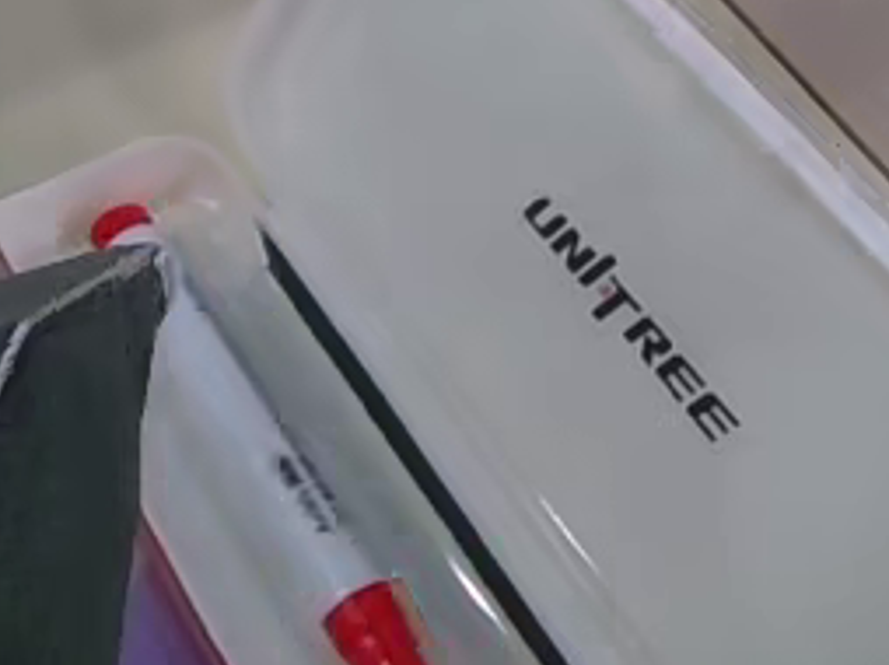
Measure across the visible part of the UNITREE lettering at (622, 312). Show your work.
Real span ≈ 5.2 cm
Edges: (537, 202), (721, 440)
Span in the image = √((721 - 537)² + (440 - 202)²) = 301 px
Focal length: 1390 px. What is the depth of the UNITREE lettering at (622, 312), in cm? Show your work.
Distance from the camera = focal length × real span / span in the image = 1390 × 5.2 / 301 = 24.0 cm
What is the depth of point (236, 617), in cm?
24.0
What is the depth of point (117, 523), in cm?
8.9
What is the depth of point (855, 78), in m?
0.338
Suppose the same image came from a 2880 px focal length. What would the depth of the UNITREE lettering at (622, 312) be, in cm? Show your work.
Distance from the camera = focal length × real span / span in the image = 2880 × 5.2 / 301 = 49.8 cm
